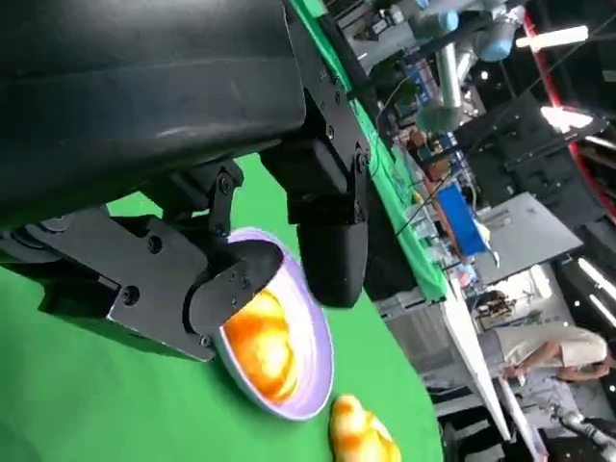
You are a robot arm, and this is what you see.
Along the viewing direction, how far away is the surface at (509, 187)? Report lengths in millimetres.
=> roughly 2547 millimetres
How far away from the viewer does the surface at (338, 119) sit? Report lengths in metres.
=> roughly 0.136 metres
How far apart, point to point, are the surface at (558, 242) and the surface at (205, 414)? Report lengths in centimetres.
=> roughly 170.9 centimetres
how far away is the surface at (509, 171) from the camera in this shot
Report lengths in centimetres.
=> roughly 255.7 centimetres
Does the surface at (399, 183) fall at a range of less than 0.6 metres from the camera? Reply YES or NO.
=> NO
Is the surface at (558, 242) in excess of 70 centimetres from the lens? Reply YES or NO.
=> YES
